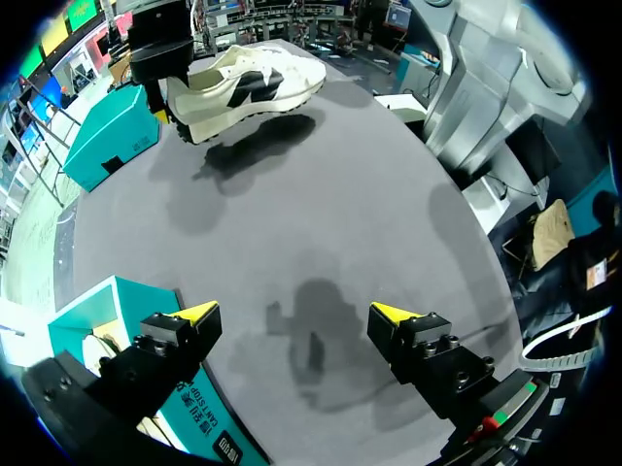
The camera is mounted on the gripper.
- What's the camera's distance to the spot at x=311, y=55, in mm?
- 599 mm
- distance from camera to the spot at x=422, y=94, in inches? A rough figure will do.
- 34 in
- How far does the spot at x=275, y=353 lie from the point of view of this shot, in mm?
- 260 mm
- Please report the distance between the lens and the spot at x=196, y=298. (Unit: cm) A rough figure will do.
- 28 cm
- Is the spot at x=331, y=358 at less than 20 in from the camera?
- Yes
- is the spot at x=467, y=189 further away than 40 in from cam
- No
